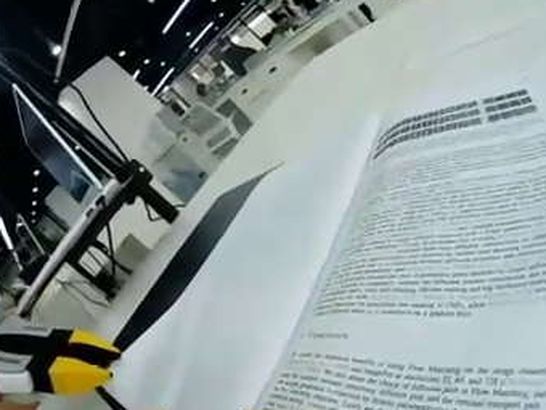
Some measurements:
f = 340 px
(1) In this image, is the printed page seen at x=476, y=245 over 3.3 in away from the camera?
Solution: Yes.
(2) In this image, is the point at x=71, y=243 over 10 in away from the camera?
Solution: Yes.
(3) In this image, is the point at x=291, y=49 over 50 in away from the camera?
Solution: Yes.
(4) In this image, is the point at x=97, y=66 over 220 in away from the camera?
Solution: No.
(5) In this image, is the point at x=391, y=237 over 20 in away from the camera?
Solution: No.
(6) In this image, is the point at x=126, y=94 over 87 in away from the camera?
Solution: Yes.
